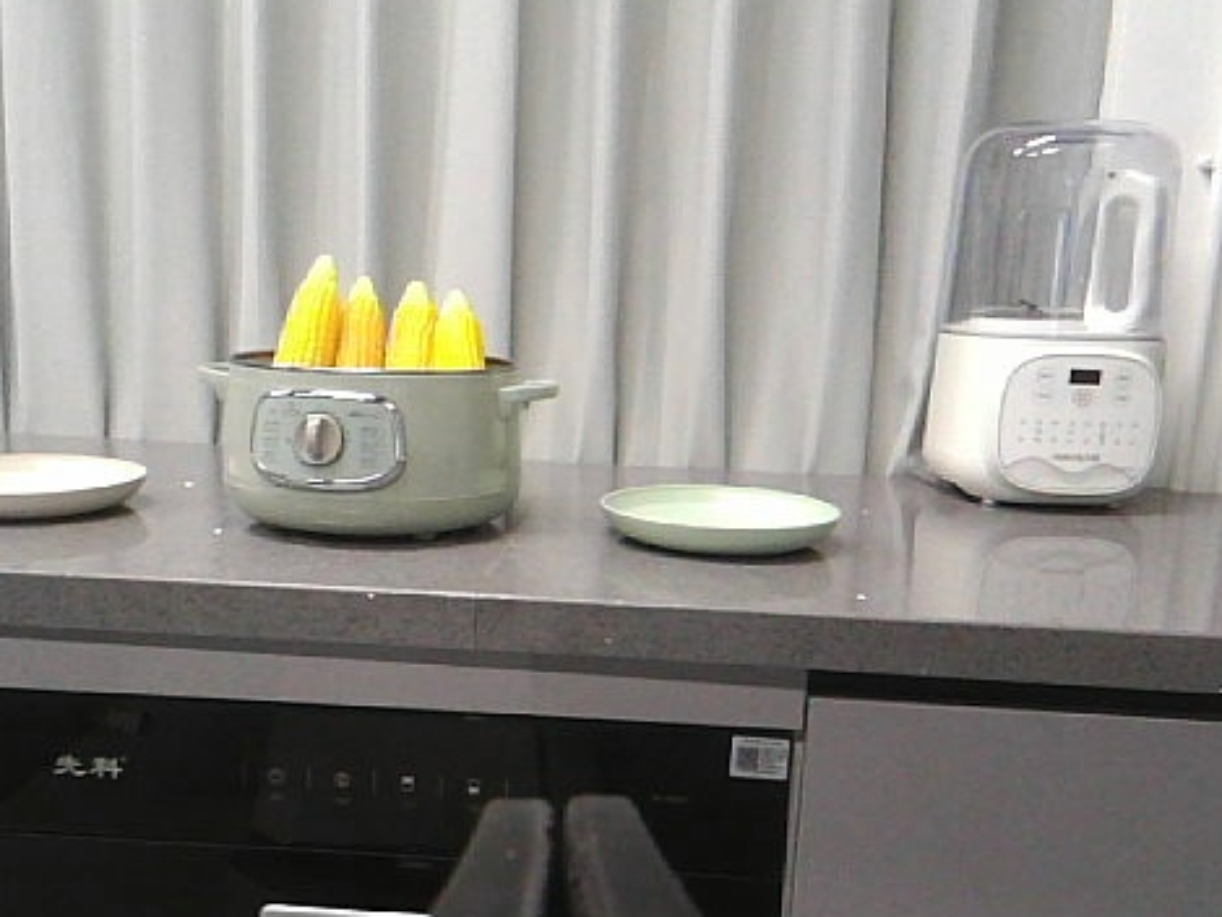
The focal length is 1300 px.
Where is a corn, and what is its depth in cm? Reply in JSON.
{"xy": [311, 326], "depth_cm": 109.3}
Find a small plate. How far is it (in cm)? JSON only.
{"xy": [746, 506], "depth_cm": 113.6}
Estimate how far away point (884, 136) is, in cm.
139.2
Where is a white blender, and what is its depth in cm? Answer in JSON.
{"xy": [1046, 410], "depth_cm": 122.8}
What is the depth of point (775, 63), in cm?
137.9
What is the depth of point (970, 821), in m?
0.893
